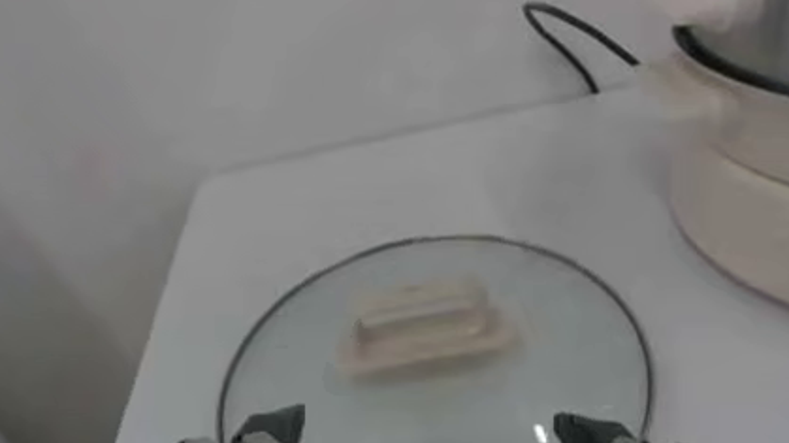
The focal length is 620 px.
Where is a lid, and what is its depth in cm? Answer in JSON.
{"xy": [452, 338], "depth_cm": 38.5}
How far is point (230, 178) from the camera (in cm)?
67.9
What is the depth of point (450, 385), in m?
0.397
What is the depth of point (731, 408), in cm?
35.8
